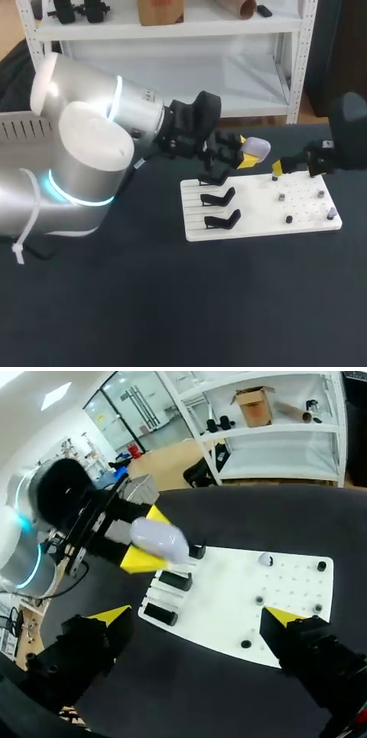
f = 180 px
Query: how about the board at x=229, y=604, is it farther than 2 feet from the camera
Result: No.
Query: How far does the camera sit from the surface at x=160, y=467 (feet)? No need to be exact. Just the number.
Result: 9
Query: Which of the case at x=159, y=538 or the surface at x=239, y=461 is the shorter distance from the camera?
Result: case at x=159, y=538
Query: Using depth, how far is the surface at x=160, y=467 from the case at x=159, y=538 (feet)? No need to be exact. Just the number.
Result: 10
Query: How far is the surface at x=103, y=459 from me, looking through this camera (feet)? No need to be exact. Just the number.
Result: 13
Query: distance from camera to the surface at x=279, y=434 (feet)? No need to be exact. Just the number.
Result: 4
